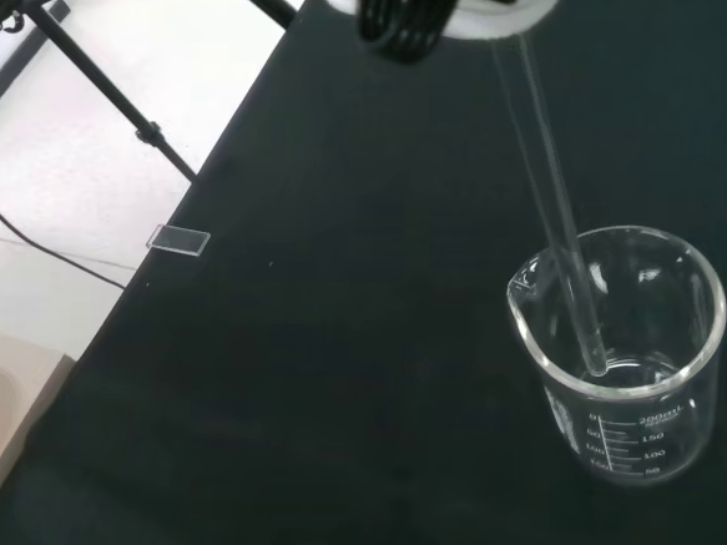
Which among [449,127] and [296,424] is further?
[449,127]

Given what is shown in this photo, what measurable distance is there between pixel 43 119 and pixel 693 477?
2.205 metres

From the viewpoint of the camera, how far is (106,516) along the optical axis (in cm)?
41.0

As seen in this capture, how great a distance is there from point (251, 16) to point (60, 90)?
62.6 cm

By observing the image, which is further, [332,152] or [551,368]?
[332,152]

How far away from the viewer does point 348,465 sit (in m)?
0.379

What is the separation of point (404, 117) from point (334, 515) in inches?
10.36

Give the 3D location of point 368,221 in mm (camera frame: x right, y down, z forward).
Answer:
(3, -31, 466)

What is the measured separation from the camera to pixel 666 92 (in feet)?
1.452

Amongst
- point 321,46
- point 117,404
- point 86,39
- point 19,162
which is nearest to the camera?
point 117,404

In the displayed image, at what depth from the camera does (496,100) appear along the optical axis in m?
0.485

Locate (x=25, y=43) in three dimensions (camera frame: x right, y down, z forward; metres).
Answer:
(-1.061, -0.723, 2.393)

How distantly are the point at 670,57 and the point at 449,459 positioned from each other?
274mm

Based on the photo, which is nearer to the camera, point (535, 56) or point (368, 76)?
point (535, 56)

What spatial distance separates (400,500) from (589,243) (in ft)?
0.501

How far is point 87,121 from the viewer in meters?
2.102

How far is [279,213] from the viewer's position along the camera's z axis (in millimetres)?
496

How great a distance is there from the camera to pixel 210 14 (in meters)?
2.165

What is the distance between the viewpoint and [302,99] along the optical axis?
0.555m

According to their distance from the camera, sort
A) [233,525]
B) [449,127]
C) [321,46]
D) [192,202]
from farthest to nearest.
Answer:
[321,46] → [192,202] → [449,127] → [233,525]

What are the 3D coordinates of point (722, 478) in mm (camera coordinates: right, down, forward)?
(148, 85, 320)

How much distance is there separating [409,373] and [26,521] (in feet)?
0.755

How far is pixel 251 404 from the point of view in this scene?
1.376 feet
